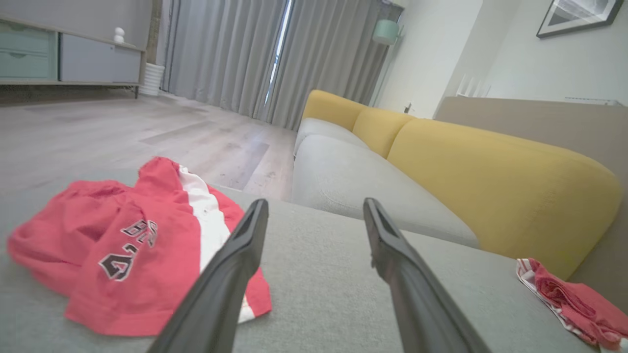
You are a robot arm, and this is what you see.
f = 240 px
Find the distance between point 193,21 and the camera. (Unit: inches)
about 121.1 in

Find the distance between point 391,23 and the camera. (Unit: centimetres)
about 276.6 cm

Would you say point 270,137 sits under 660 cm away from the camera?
yes

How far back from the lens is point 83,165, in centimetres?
about 102.0 cm

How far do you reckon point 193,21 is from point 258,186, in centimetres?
about 302.6 cm

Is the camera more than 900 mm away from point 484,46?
yes

